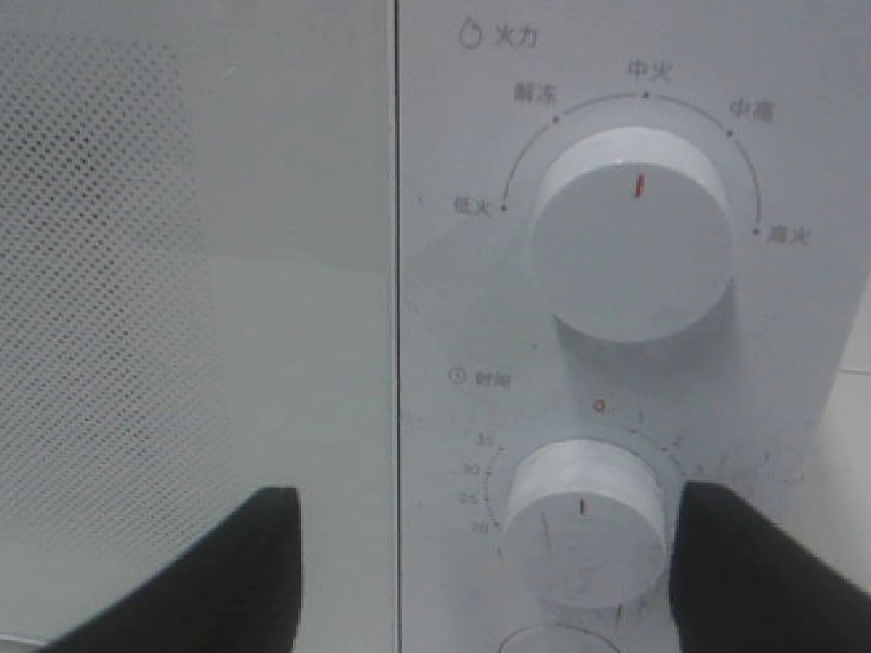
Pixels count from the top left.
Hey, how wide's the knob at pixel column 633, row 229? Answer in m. 0.035 m
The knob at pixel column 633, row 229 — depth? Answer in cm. 14.3 cm
